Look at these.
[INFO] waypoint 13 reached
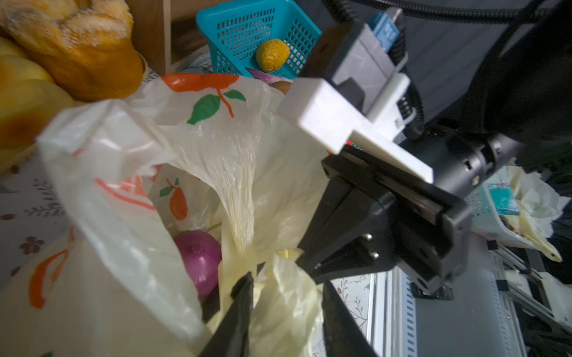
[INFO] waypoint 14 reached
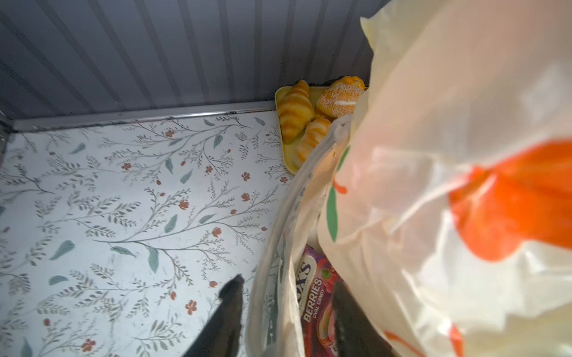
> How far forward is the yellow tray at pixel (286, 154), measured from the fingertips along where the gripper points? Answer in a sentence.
The fingertips would draw level with the yellow tray at pixel (286, 154) after a forward move of 323 mm.
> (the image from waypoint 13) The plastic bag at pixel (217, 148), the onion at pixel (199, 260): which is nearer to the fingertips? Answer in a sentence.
Weighing the plastic bag at pixel (217, 148) against the onion at pixel (199, 260), the one closer to the hand is the plastic bag.
